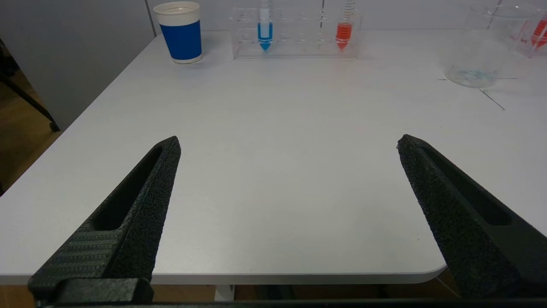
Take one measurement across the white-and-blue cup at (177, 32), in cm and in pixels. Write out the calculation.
Real size ≈ 6.6 cm
Endpoints: (162, 33), (200, 31)
Size in the image = √((200 - 162)² + (33 - 31)²) = 38 px
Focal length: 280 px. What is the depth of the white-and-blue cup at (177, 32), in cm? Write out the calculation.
Depth = focal length × real size / size in the image = 280 × 6.6 / 38 = 48.6 cm
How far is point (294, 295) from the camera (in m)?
0.219
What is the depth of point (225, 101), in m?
0.408
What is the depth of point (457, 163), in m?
0.301
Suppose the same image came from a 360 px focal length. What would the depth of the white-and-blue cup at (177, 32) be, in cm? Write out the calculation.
Depth = focal length × real size / size in the image = 360 × 6.6 / 38 = 62.5 cm
